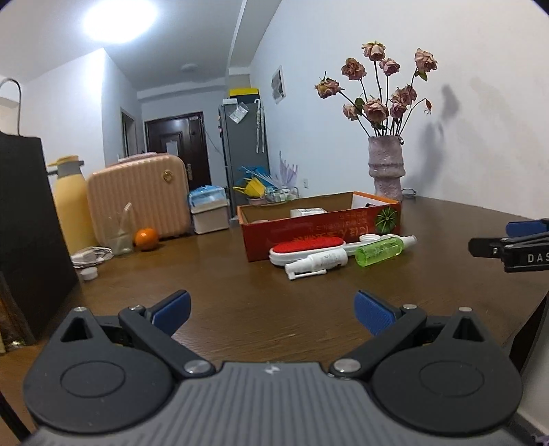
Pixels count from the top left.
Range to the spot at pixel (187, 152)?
463.5 centimeters
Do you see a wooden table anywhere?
yes
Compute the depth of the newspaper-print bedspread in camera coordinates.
I'd need a view that shows the newspaper-print bedspread, and this one doesn't.
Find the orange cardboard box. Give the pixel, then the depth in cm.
(320, 224), 46.6 centimeters
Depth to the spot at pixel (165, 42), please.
241.8 centimeters
